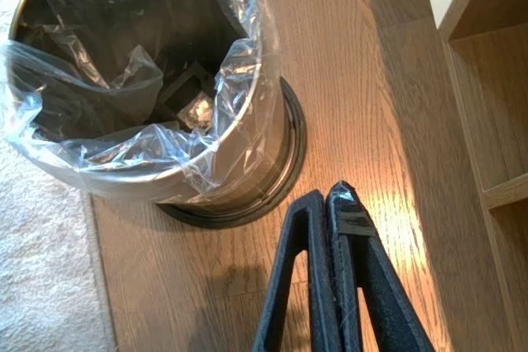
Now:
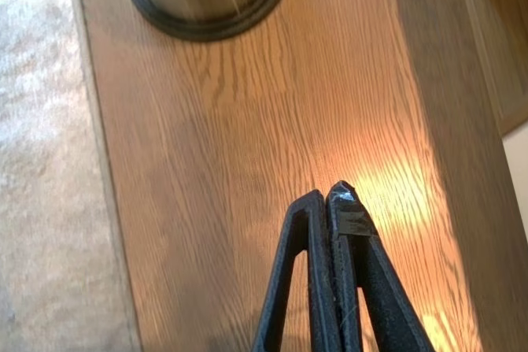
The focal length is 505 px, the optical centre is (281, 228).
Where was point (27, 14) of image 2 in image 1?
[32, 193]
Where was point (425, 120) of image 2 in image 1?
[440, 317]
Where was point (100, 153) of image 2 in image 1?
[108, 342]
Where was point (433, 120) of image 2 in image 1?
[448, 316]
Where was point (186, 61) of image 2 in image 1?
[196, 248]
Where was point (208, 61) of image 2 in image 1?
[219, 248]
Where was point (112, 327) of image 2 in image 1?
out of view
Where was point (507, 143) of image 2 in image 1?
out of view
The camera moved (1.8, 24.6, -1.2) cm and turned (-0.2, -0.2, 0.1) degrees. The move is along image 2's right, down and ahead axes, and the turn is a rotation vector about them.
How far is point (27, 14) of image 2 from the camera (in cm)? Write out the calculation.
Match in image 1: (32, 193)
Lens distortion: small
Corrected for the turn = (32, 193) rotated by (0.2, 0.2, -0.1) degrees = (34, 192)
Shift in y = 192 - 14 = 178 px
Pixels from centre = 192 - 228 = -36 px
Depth = (focal length * move down - pixels from centre * move ahead) / shift = (505 * 24.6 - (-36) * (-1.2)) / 178 = (12423 - 43.2) / 178 = 12379.8 / 178 = 69.5 cm
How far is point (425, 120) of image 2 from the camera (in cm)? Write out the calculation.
Match in image 1: (440, 317)
Lens distortion: small
Corrected for the turn = (440, 317) rotated by (0.2, 0.2, -0.1) degrees = (442, 315)
Shift in y = 315 - 120 = 195 px
Pixels from centre = 315 - 228 = 87 px
Depth = (focal length * move down - pixels from centre * move ahead) / shift = (505 * 24.6 - 87 * (-1.2)) / 195 = (12423 - (-104.4)) / 195 = 12527.4 / 195 = 64.2 cm
